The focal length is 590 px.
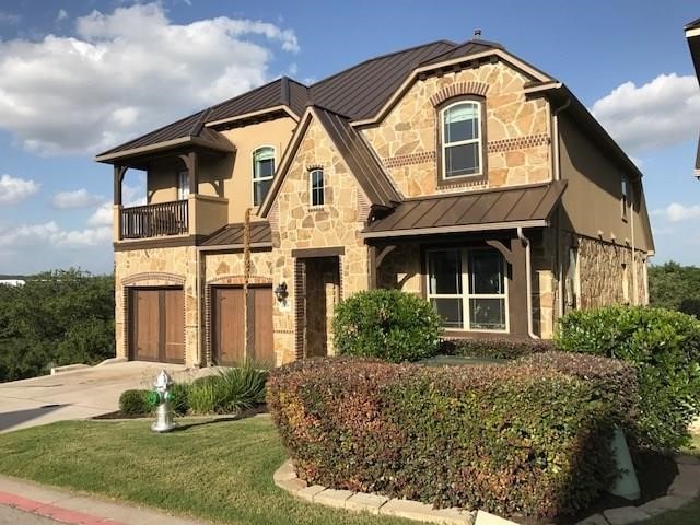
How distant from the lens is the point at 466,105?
13680 mm

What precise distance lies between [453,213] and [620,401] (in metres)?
7.47

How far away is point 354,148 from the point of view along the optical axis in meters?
14.5

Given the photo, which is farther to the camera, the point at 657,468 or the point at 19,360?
the point at 19,360

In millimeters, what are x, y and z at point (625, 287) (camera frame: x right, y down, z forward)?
(8839, 791, 19062)

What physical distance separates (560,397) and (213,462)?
411 cm

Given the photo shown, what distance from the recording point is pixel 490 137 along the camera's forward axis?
13.3 m

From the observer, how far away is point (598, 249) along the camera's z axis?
52.7 ft

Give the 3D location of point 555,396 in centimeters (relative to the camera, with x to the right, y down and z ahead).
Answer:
(168, 110, 486)

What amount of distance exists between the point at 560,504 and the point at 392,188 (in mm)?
10344

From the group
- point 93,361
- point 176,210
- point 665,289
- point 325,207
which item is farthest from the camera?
point 665,289

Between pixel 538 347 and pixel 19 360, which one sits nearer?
pixel 538 347

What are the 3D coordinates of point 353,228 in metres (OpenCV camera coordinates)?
(0.09, -0.79, 13.66)

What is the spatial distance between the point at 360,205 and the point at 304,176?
5.99ft

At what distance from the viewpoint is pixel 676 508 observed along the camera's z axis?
5258mm

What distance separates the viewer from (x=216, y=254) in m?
17.4

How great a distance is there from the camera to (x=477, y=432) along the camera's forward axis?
16.7ft

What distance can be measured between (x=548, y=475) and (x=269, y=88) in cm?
1765

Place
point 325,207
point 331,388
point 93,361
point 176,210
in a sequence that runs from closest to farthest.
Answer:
point 331,388
point 325,207
point 176,210
point 93,361

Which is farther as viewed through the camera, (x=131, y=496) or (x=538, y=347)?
(x=538, y=347)

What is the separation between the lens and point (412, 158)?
567 inches

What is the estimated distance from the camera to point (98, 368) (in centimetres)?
1767

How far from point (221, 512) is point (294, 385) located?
1.35m
